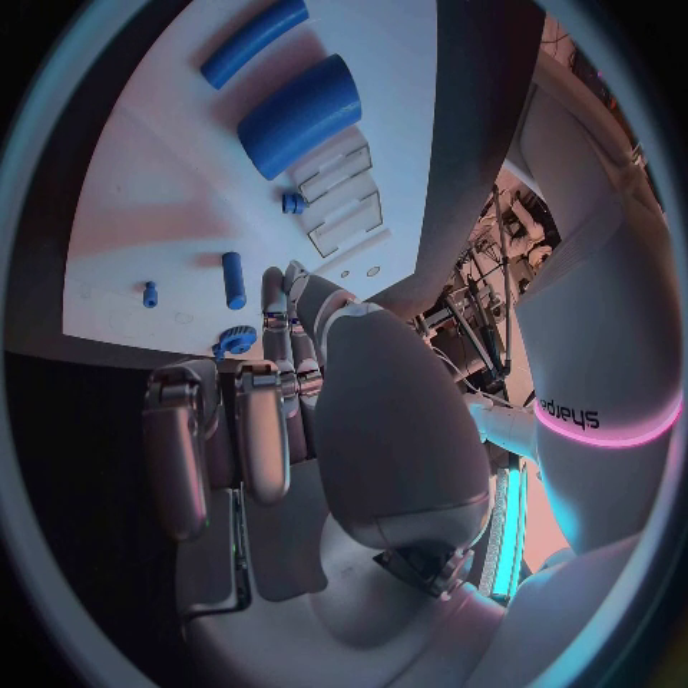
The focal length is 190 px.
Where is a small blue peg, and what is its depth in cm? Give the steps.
Location: (234, 281)
Edges: (230, 252), (237, 310)
Size in pixels = sqrt((237 - 230)**2 + (310 - 252)**2) = 58 px
Actual size ~ 4.1 cm
Distance = focal length * actual size / size in pixels = 190 * 4.1 / 58 = 13.4 cm
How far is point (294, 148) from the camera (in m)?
0.075
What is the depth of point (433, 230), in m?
0.248
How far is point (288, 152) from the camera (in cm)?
7.5
